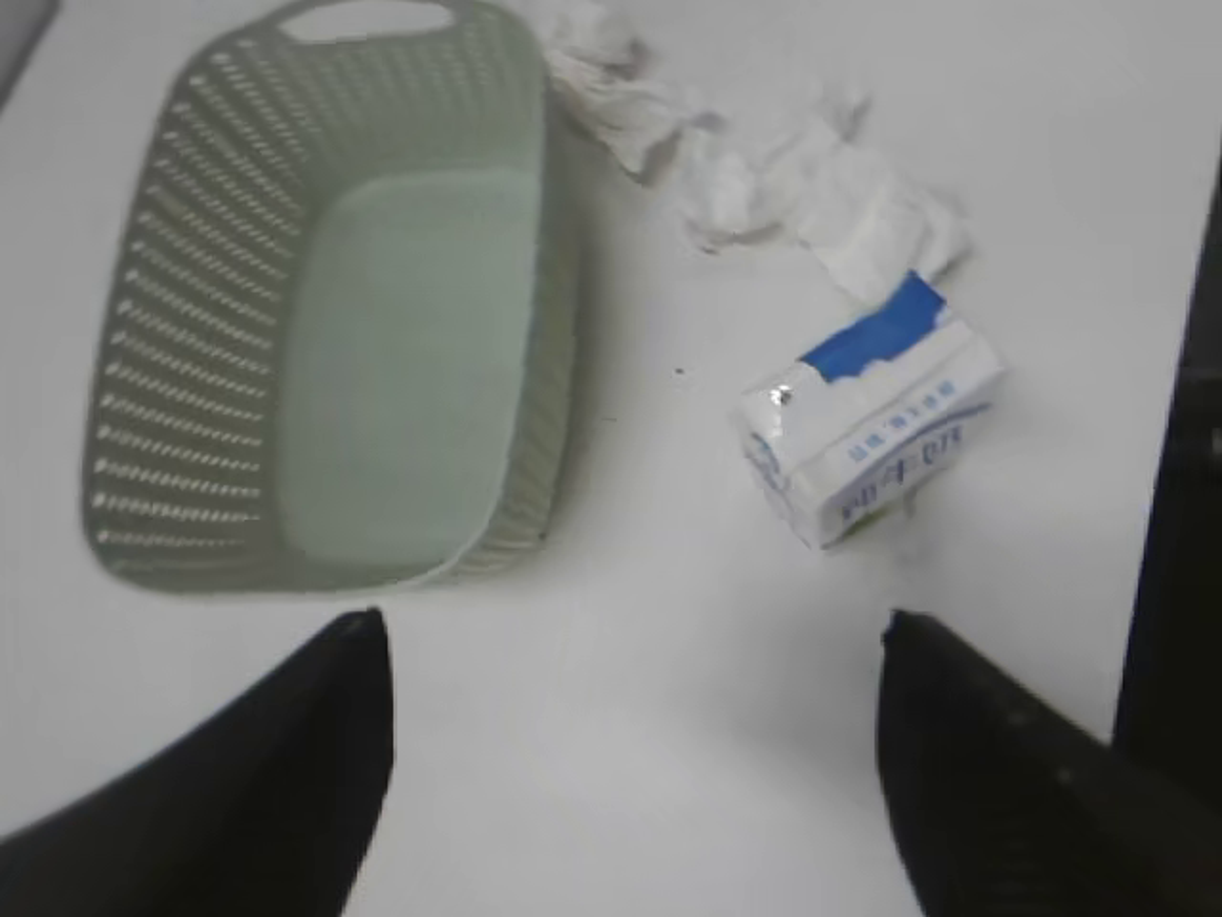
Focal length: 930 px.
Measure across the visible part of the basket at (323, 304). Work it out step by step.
Real span ≈ 16.4 cm
Edge pixels: (111, 296), (573, 296)
Span in pixels = 573 − 111 = 462 px
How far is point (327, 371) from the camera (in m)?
0.406
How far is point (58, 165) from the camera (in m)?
0.474
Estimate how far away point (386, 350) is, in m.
0.403
